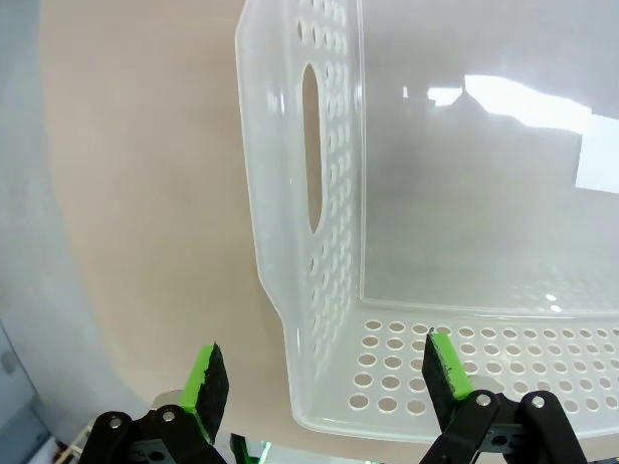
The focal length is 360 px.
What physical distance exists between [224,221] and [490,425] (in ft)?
0.522

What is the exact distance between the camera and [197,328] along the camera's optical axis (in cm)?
23.4

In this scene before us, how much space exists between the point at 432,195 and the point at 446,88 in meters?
0.049

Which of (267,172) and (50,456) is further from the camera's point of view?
(50,456)

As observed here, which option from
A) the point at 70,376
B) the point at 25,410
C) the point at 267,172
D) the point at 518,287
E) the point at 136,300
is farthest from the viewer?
the point at 25,410

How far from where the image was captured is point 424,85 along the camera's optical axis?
0.464 feet

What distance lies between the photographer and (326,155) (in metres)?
0.121

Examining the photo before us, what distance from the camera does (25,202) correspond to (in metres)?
1.500

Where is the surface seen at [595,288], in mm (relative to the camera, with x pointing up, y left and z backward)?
(-30, -154, -152)

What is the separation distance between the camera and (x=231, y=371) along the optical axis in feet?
0.800

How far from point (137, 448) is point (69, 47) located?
8.92 inches

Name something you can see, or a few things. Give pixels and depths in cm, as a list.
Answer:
- basket (335, 192): 13.8 cm

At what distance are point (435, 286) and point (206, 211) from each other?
0.128 metres

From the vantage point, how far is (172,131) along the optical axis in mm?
180

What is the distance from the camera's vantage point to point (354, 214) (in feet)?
0.555

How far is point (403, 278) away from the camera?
0.591 ft

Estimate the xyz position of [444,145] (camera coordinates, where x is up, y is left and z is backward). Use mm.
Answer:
(38, -59, -149)

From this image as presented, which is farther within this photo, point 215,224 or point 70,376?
point 70,376
